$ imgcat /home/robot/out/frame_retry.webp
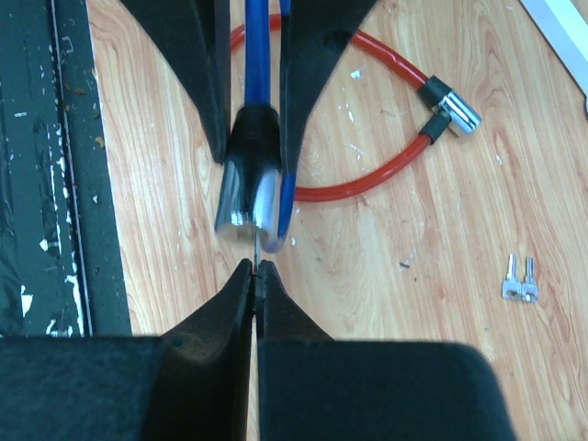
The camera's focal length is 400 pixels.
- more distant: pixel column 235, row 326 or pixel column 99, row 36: pixel column 99, row 36
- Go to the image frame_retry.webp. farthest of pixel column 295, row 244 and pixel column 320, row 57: pixel column 295, row 244
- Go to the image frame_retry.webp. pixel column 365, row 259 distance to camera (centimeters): 34.2
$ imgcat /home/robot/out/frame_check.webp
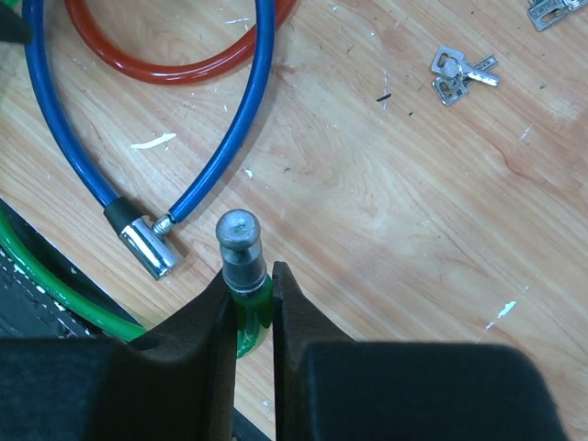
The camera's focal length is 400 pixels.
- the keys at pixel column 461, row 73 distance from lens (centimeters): 24.7
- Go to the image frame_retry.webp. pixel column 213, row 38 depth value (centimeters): 10.5
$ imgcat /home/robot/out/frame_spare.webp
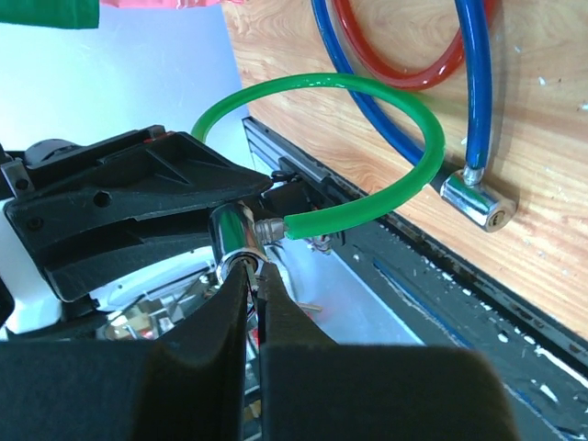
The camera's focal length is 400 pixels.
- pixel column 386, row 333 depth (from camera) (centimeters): 53.0
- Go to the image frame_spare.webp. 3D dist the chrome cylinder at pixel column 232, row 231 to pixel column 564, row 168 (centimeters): 17.6
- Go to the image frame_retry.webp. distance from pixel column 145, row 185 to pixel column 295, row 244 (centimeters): 13.0
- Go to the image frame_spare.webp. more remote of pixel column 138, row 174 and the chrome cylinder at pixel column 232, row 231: pixel column 138, row 174
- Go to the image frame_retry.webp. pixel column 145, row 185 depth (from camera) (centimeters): 30.9
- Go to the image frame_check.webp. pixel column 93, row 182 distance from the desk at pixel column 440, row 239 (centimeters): 23.5
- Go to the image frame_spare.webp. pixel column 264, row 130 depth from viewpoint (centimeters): 72.6
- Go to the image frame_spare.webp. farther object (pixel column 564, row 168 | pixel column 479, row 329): pixel column 479, row 329
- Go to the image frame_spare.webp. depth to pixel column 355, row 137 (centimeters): 40.8
